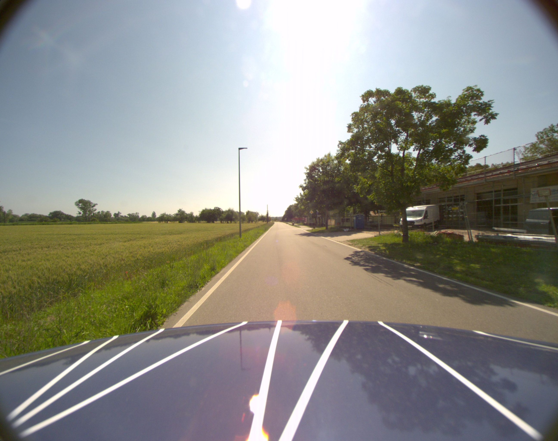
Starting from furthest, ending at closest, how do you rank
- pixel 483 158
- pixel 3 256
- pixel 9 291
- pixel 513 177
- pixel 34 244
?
1. pixel 483 158
2. pixel 513 177
3. pixel 34 244
4. pixel 3 256
5. pixel 9 291

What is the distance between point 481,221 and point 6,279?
1321 inches

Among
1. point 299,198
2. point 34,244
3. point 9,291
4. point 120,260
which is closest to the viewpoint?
point 9,291

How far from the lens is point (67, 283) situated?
4.46 meters

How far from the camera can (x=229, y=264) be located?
7.79 meters

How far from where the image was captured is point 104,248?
33.1 feet

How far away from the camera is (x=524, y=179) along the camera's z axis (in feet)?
52.1

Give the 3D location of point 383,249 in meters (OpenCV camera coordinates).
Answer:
(5.62, 1.45, 10.69)

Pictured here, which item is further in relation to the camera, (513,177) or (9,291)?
(513,177)

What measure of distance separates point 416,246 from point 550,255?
169 inches

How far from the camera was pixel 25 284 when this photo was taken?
4037 mm

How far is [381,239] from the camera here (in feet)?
43.5

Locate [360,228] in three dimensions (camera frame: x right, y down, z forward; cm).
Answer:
(1161, 89, 2836)

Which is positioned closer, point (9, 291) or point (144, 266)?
point (9, 291)

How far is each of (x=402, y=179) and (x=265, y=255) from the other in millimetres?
8444

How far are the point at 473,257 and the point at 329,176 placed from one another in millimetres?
23731

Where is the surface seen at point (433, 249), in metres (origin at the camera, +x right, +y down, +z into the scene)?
(7.05, 1.21, 9.01)

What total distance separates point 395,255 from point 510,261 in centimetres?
348

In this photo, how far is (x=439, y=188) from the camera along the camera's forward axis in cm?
980

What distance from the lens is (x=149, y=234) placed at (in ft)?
63.1

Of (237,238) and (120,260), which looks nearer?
(120,260)

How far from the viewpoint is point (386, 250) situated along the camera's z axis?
10.2m

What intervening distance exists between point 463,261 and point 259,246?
401 inches
